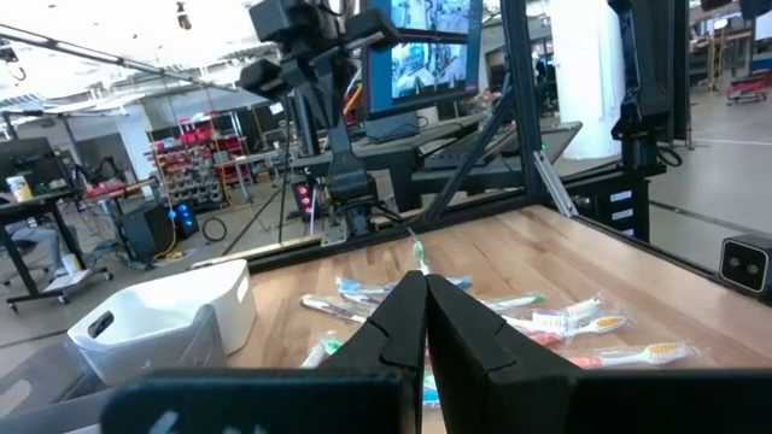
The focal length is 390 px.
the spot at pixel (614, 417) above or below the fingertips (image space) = below
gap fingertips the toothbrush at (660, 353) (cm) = 31.1
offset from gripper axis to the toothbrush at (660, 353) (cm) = 21.3 right / 15.6 down
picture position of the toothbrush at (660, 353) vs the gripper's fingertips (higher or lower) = lower
